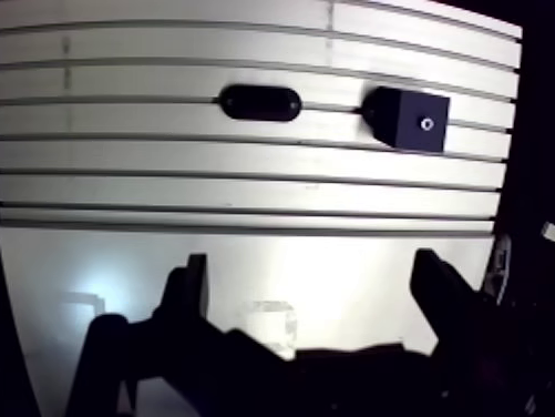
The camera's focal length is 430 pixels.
The distance between the camera and the point at (306, 41) comes out to 52.6 centimetres.
The point at (271, 260) sits 60.9 centimetres from the camera.
The point at (32, 341) sits 59.2 centimetres from the camera.
The scene depth at the point at (392, 333) is 69.1 centimetres.
In this image, the depth of the point at (32, 202) is roughly 53.6 centimetres.
A string stretched from the point at (306, 41) to the point at (297, 51) would measure 1.8 centimetres.
